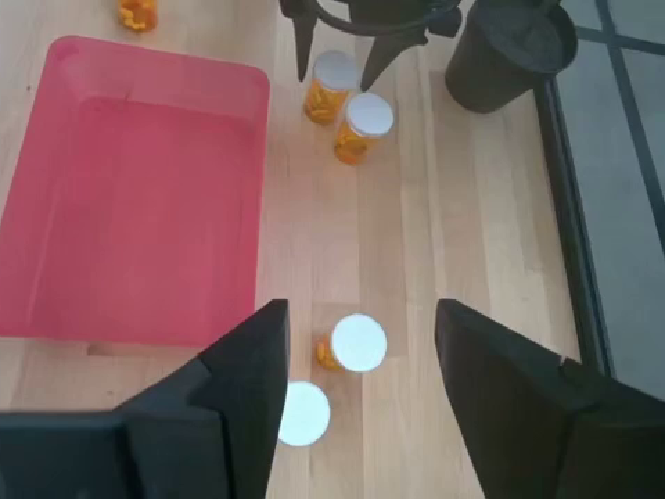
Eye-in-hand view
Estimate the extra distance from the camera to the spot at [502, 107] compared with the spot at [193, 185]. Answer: 13.4 centimetres
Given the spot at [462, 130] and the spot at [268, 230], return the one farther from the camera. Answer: The spot at [462, 130]
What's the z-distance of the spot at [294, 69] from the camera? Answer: 49.7 centimetres
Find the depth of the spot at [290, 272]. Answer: 42.5 centimetres
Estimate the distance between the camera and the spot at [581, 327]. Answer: 48.6 centimetres
